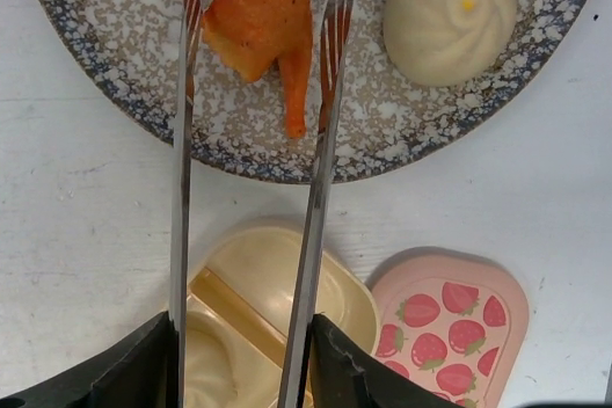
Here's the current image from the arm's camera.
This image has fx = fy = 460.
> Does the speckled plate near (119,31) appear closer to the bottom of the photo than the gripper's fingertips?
No.
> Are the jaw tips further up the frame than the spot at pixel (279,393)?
Yes.
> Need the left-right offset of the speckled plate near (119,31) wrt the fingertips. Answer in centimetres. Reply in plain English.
The left/right gap between the gripper fingers and the speckled plate near (119,31) measures 6.3 centimetres left.
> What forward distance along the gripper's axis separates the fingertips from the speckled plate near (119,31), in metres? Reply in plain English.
The approach-axis offset between the TCP and the speckled plate near (119,31) is 0.147 metres.
